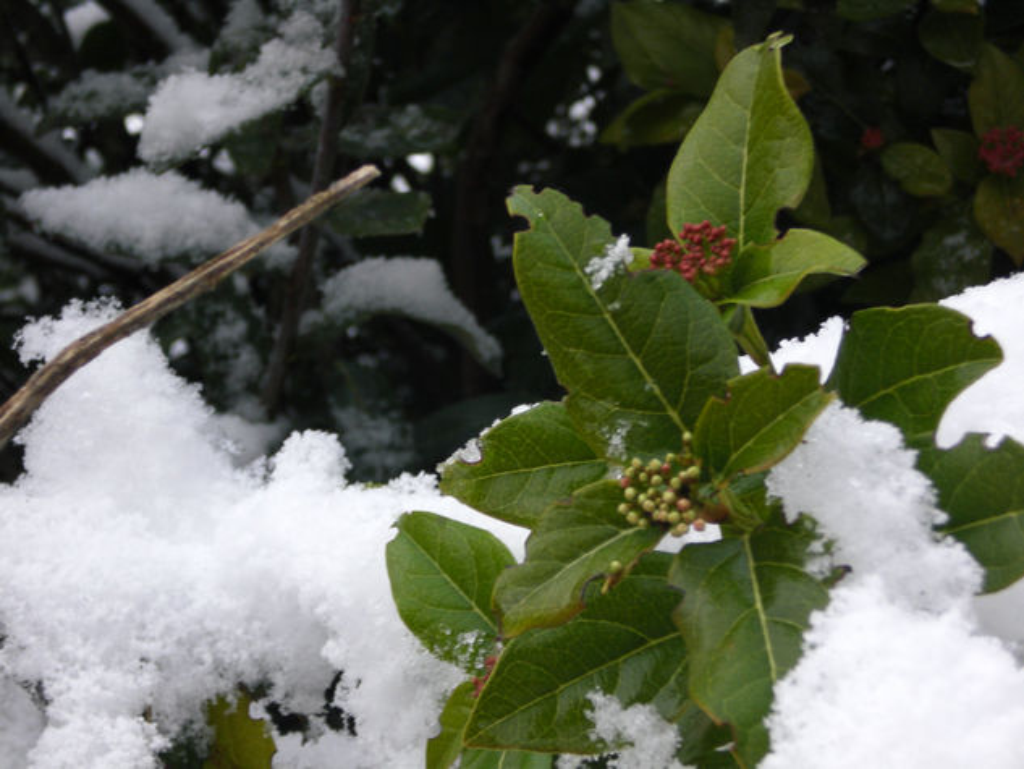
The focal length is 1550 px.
What's the actual width across the large green leaf located at (618,332) in centimetres? Answer in a sentence.
=> The true width of the large green leaf located at (618,332) is 3.9 cm.
Find the true width of the flower bud cluster located at (662,494). (Unit: centimetres) Answer in a sentence.
=> The true width of the flower bud cluster located at (662,494) is 2.4 cm.
How long is the large green leaf located at (618,332) in centimetres? Answer in a sentence.
=> The estimated length of the large green leaf located at (618,332) is 7.1 cm.
Please estimate how far the flower bud cluster located at (662,494) lies from the large green leaf located at (618,332). (Unit: centimetres) Answer in a sentence.
=> The real-world distance between the flower bud cluster located at (662,494) and the large green leaf located at (618,332) is approximately 4.2 cm.
Find the distance between the large green leaf located at (618,332) and the camera. (Unit: centimetres) Answer in a sentence.
=> The camera is separated from the large green leaf located at (618,332) by 38.2 cm.
